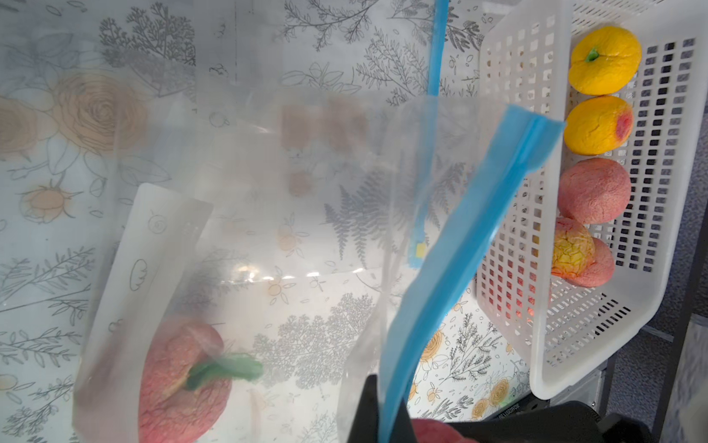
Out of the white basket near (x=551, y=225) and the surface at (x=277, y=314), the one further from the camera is the surface at (x=277, y=314).
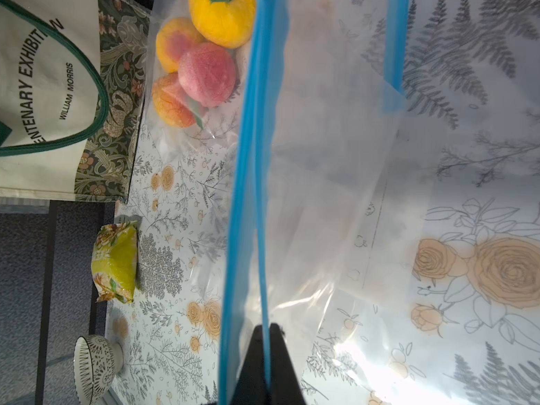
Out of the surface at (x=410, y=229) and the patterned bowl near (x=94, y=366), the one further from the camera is the patterned bowl near (x=94, y=366).
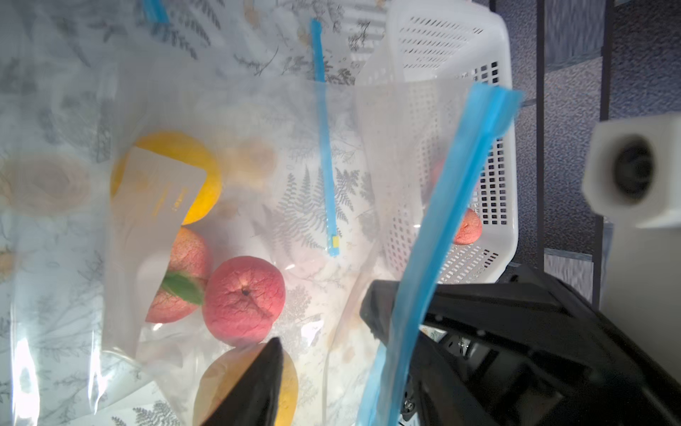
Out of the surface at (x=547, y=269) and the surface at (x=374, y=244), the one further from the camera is the surface at (x=547, y=269).
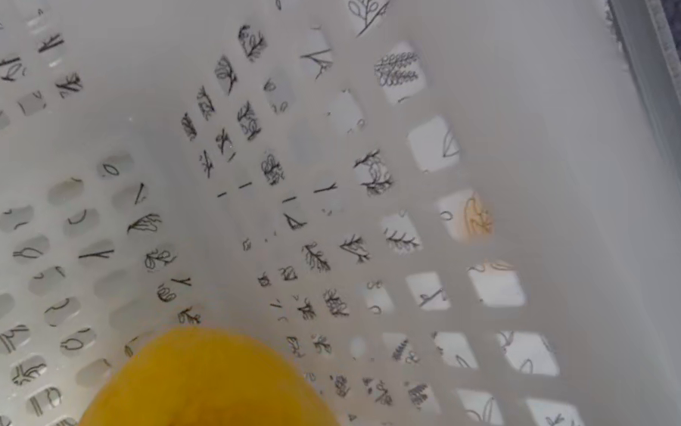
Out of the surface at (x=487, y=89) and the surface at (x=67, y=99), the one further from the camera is the surface at (x=67, y=99).
